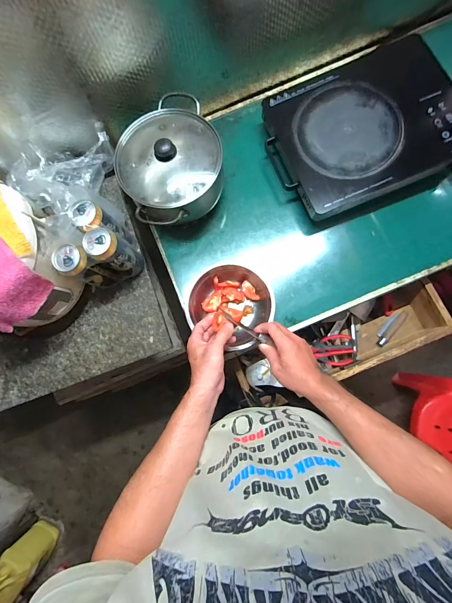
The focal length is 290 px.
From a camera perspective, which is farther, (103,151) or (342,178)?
(103,151)

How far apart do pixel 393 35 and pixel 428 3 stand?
87 millimetres

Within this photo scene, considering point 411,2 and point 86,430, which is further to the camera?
point 86,430

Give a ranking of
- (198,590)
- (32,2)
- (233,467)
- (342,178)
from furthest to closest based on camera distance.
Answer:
(342,178) → (32,2) → (233,467) → (198,590)

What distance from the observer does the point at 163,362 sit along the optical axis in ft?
2.869

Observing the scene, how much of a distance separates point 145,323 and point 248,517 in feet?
1.616

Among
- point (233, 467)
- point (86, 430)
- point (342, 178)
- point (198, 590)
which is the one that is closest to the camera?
point (198, 590)

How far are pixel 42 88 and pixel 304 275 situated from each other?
0.643m

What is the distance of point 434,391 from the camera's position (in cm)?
113.2

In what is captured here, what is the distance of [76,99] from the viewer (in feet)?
1.933

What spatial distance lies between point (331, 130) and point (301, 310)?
412mm

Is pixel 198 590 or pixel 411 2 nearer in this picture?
pixel 198 590

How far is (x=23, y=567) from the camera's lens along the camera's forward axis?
3.793 ft

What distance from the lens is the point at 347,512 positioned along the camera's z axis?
9.44 inches

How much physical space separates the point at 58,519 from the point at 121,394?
0.617 m

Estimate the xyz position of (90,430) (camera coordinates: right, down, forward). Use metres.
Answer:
(-0.715, 0.683, 1.510)

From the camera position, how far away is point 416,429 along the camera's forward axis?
113.8 centimetres

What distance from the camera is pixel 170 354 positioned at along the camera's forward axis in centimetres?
86.0

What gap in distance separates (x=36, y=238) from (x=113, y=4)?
40.9 centimetres

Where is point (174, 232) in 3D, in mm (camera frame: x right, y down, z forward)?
(-126, -168, 695)

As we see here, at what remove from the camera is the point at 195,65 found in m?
0.617

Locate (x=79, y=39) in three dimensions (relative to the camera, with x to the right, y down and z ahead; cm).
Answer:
(-25.4, -45.4, 49.5)

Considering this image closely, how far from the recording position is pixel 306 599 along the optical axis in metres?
0.183
